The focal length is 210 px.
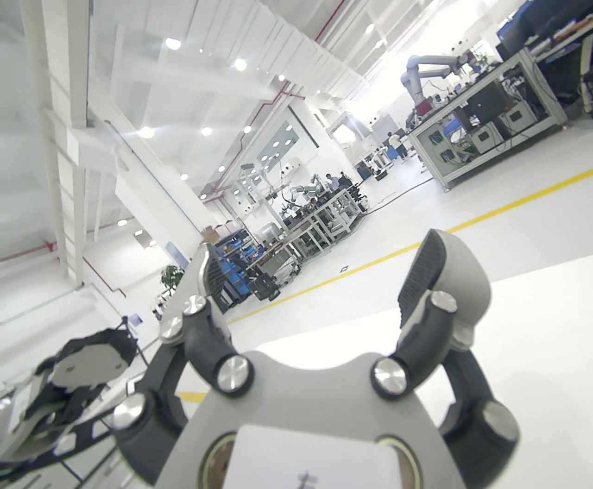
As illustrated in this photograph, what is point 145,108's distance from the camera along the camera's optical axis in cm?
424.4

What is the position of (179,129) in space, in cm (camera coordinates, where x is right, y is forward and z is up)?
(-327.2, 499.6, 241.1)

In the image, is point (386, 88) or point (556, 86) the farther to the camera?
point (386, 88)

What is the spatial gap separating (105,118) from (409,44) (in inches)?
271.06

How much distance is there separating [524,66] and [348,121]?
14.571 ft

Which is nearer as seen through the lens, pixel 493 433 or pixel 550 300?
pixel 493 433

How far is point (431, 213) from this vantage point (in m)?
2.500

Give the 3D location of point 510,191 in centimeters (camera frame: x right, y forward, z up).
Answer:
(174.8, 183.9, 33.7)

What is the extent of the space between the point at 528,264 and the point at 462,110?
2.203m

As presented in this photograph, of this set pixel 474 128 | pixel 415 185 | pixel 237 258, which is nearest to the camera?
pixel 474 128

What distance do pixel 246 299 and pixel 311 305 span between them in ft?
10.161

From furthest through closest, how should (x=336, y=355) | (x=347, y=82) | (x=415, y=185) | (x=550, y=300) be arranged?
(x=347, y=82)
(x=415, y=185)
(x=336, y=355)
(x=550, y=300)

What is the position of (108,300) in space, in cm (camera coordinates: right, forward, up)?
(-522.3, 524.3, -181.5)

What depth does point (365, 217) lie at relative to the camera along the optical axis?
4.439 m

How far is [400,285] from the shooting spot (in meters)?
1.726

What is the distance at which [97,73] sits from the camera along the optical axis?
132.74 inches

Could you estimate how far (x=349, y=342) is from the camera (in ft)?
1.419

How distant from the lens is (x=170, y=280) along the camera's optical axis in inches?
206.66

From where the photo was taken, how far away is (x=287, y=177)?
6.186m

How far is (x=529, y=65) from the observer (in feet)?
7.022

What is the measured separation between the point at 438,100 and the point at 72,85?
527.1 cm

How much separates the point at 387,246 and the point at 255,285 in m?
2.745

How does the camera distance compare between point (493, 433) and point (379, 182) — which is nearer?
point (493, 433)
